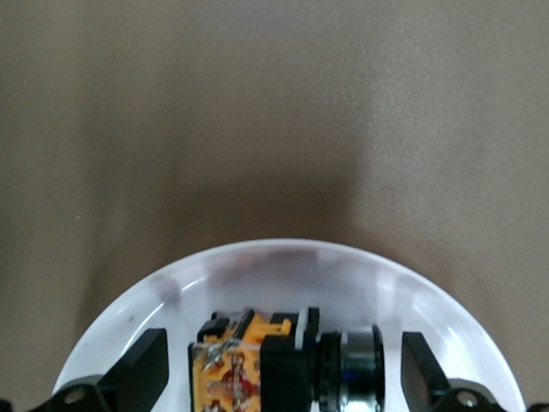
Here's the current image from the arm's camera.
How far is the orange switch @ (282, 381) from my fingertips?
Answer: About 2.9 cm
